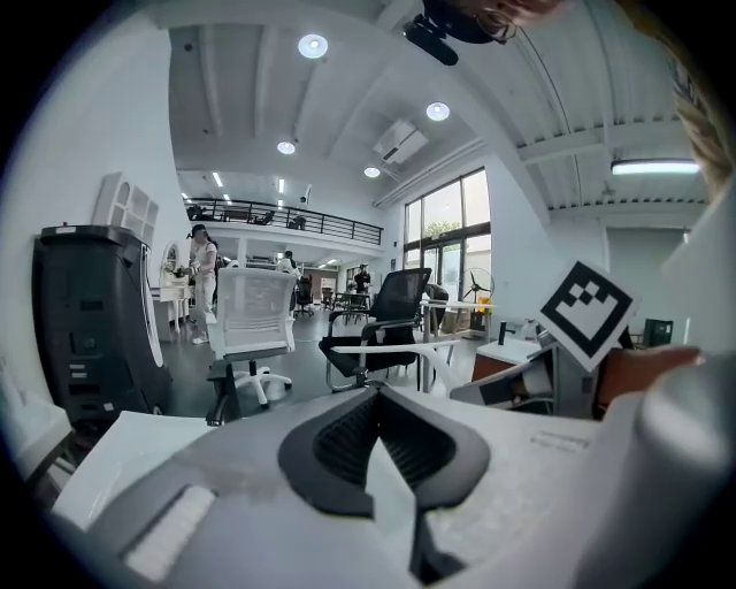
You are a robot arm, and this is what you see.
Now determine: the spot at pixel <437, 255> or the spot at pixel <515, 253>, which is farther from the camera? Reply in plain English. The spot at pixel <437, 255> is the farther one.
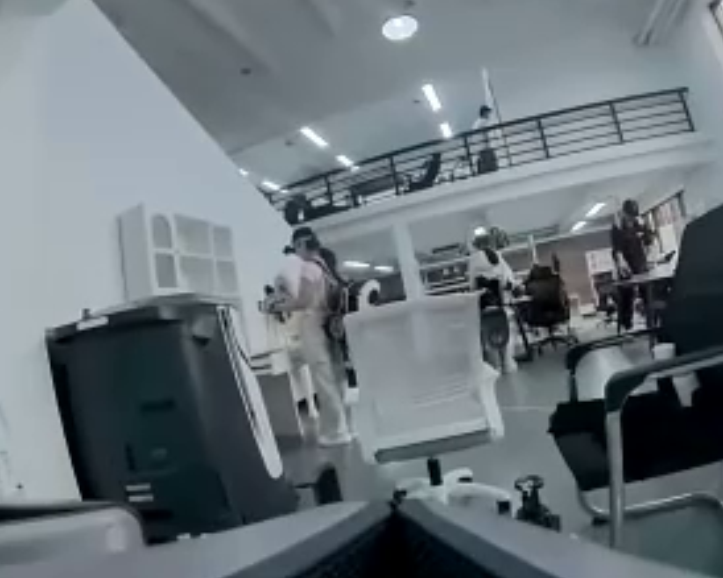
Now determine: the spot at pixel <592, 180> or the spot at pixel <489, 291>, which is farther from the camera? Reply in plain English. The spot at pixel <592, 180> is the farther one.
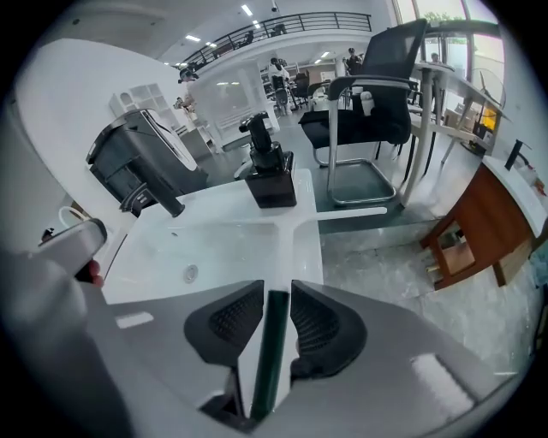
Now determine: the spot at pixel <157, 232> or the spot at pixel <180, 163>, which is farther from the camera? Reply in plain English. The spot at pixel <180, 163> is the farther one.
